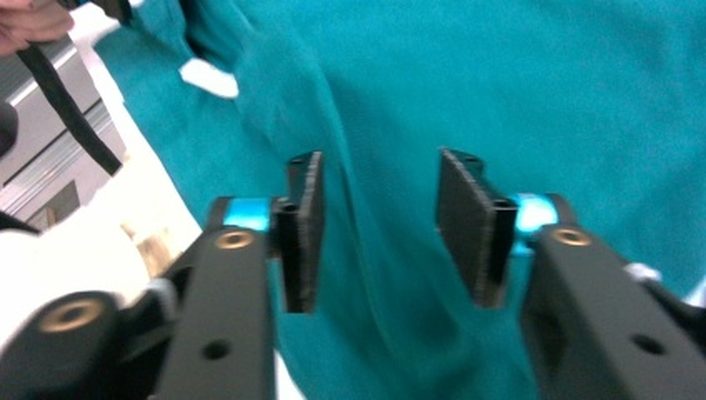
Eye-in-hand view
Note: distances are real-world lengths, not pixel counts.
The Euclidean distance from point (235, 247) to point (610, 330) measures 6 cm.
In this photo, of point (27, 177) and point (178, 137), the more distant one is point (27, 177).
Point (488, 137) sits 14 cm from the camera.
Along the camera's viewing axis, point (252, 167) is 18 cm out.
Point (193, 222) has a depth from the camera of 19 cm.
